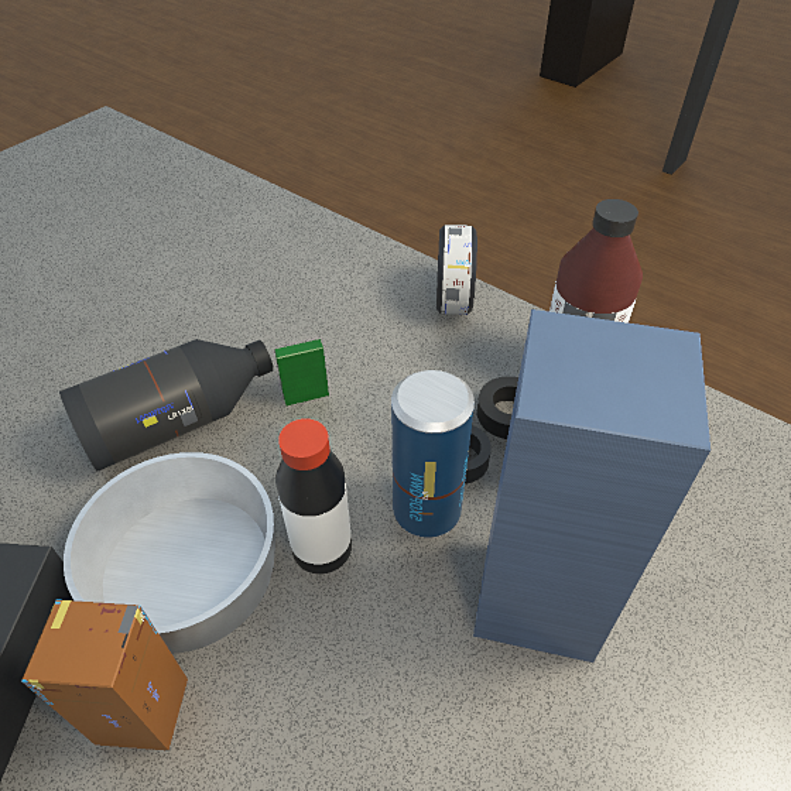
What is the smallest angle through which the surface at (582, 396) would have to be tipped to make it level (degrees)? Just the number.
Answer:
0
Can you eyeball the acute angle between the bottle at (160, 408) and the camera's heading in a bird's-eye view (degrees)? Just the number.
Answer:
59
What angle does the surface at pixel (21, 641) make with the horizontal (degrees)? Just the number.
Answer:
90
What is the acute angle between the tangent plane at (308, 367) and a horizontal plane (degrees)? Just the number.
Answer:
90
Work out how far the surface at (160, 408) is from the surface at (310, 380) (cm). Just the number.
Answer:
12.6
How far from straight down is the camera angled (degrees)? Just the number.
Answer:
42
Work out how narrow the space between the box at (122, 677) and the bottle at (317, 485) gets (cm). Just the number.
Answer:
10.4
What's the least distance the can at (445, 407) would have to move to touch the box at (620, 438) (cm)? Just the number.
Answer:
2.7
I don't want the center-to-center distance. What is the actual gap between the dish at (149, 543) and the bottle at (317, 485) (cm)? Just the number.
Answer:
0.7
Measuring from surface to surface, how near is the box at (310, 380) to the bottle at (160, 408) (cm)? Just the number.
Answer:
0.7
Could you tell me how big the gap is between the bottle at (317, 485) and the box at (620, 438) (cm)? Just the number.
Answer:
9.8
